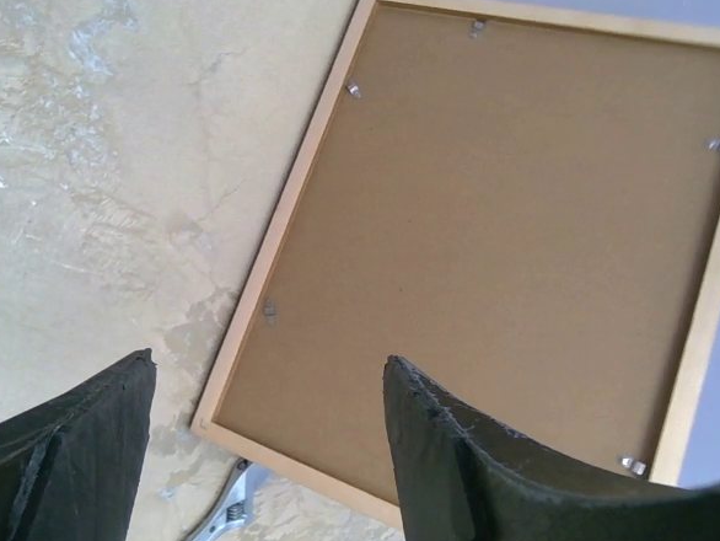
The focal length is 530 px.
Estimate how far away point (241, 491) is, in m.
0.491
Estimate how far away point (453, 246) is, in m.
0.416
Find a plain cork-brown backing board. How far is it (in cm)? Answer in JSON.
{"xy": [512, 201], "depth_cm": 41.1}
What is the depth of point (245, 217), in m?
0.446
